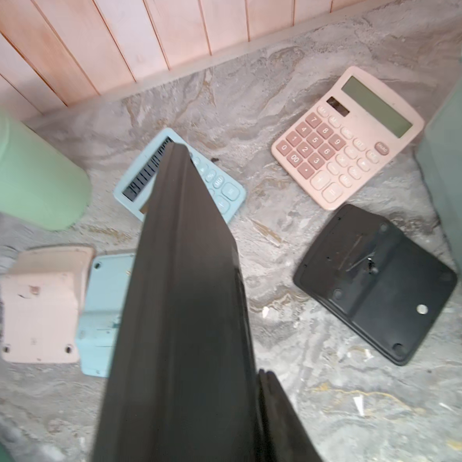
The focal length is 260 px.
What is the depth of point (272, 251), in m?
0.33
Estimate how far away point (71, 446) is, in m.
0.32
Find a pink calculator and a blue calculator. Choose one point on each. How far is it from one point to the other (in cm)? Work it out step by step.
Pink calculator: pixel (349, 134), depth ≈ 32.9 cm
Blue calculator: pixel (133, 190), depth ≈ 35.0 cm
Difference in the image plane ≈ 28.5 cm
Depth difference = 35.0 - 32.9 = 2.1 cm
Distance = √(difference in the image plane² + depth difference²) = √(28.5² + 2.1²) = 28.6 cm
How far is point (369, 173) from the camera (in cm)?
31.8
